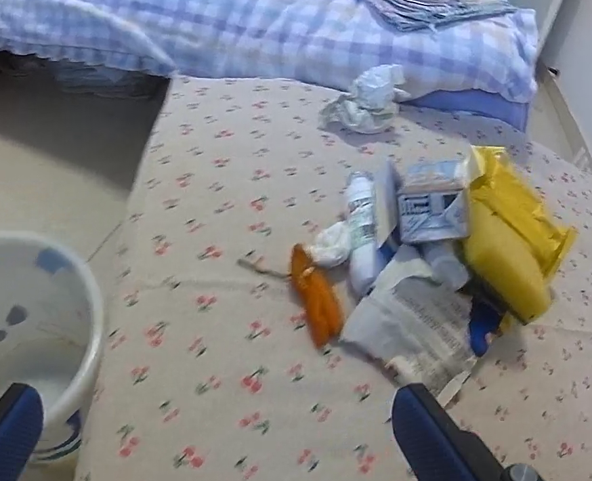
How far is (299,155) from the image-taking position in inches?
16.03

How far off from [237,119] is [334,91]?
0.146 metres

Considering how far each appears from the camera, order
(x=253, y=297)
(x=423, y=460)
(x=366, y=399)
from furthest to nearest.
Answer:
1. (x=253, y=297)
2. (x=366, y=399)
3. (x=423, y=460)

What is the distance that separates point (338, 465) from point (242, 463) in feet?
0.197

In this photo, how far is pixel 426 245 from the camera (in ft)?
0.926

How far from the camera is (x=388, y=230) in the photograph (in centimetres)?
29.1

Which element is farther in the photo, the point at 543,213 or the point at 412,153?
the point at 412,153

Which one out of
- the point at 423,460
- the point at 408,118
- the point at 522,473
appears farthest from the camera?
the point at 408,118

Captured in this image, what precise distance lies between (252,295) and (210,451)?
11.5 cm

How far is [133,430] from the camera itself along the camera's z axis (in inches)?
8.77

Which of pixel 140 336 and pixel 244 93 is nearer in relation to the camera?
pixel 140 336

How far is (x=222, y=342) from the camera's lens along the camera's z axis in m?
0.269

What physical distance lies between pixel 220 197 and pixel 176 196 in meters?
0.039

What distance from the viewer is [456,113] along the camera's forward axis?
1.739 ft

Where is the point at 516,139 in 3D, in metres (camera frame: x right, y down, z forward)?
(0.316, -0.144, 0.519)

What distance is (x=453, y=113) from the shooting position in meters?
0.529

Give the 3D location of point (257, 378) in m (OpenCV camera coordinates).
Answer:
(-0.023, 0.088, 0.257)

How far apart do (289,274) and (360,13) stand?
14.91 inches

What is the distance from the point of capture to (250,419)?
238mm

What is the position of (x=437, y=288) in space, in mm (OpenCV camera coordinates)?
(97, 31, 271)

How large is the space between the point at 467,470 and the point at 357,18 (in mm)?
533

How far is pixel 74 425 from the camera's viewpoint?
27.8cm

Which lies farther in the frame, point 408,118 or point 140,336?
point 408,118
